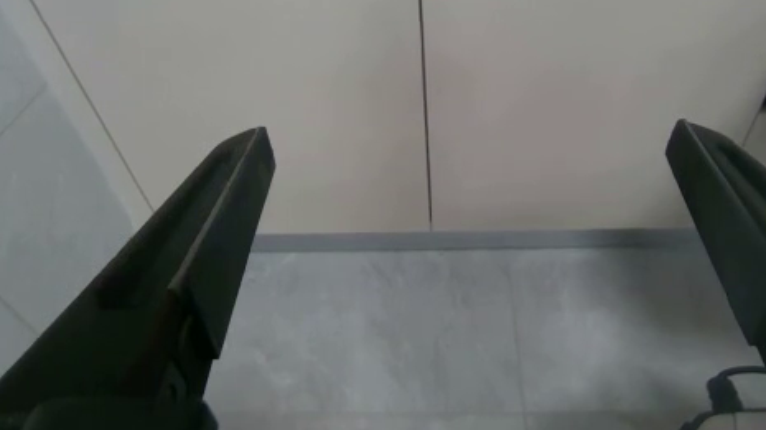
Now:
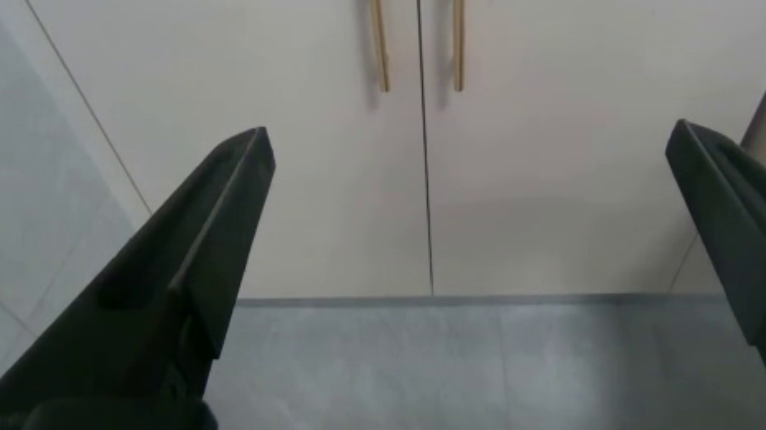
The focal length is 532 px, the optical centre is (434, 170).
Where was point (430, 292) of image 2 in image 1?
[429, 227]
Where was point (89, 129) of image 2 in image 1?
out of view
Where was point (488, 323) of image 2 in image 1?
[494, 268]
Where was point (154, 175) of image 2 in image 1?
[100, 64]
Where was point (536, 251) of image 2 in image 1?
[551, 171]
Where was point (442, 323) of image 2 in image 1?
[442, 268]
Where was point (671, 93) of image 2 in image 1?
out of view
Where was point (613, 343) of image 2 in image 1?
[638, 288]
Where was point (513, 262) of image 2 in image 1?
[524, 187]
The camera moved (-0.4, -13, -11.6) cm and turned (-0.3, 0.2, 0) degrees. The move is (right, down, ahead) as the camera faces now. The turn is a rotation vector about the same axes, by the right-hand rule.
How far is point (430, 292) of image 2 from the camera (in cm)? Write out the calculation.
Match in image 1: (429, 227)
Lens distortion: small
With the camera's turn undone = (429, 227) rotated by (0.3, -0.2, 0) degrees = (427, 224)
Disparity in y = 224 − 292 = -68 px
Pixels from centre = 224 − 170 = 54 px
Depth = (focal length × move down − pixels from centre × move ahead) / disparity = (532 × (-13) − 54 × (-11.6)) / (-68) = (-6916 − (-626.4)) / (-68) = -6289.6 / (-68) = 92.5 cm
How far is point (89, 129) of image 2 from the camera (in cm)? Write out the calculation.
Match in image 1: out of view, so can't triangulate
Estimated depth ≈ 64.8 cm
